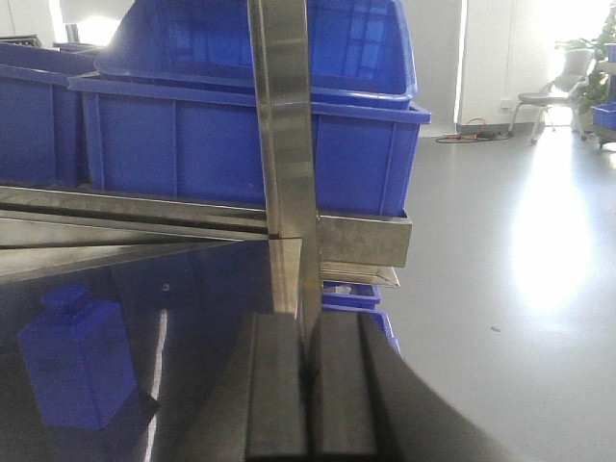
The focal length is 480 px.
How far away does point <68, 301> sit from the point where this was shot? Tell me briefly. The camera is 29.2 cm from point <68, 301>.
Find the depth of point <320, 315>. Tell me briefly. Estimated at 10.8 cm.
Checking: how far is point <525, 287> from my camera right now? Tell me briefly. I'd say 176.1 cm.
